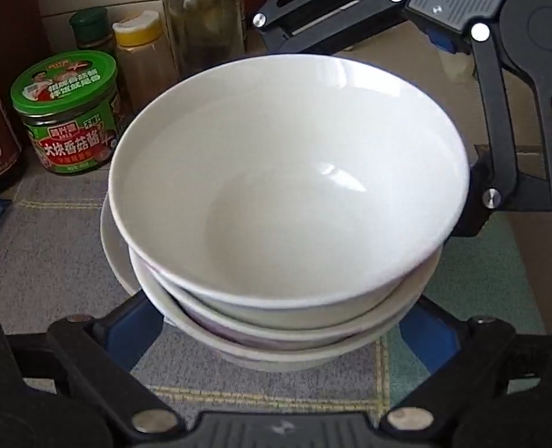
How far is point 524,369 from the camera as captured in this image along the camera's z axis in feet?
0.289

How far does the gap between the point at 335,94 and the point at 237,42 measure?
0.885 ft

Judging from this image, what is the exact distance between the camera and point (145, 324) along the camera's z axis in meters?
0.130

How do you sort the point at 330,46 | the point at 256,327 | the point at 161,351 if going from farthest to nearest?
the point at 161,351 → the point at 330,46 → the point at 256,327

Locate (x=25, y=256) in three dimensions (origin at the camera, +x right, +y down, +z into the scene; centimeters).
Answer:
(-19.8, 2.9, 30.4)

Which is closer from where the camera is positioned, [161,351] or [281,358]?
[281,358]

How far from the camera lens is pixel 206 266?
0.448 feet

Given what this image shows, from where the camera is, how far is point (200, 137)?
0.525 ft

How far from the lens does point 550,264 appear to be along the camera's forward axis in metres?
0.458

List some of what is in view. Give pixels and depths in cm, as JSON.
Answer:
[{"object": "green-lidded jar", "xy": [68, 120], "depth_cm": 32.7}, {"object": "checked mat", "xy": [55, 242], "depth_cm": 31.2}]

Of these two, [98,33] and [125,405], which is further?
[98,33]

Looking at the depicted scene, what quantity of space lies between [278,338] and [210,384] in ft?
0.487

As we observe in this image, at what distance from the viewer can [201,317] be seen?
11.6cm

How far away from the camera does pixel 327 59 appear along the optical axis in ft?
0.518

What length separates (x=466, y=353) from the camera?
83 millimetres

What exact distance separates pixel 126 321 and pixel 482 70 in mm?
146

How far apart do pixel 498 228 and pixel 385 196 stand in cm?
19.6

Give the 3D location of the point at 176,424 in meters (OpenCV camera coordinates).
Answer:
(-0.015, 0.031, 0.061)
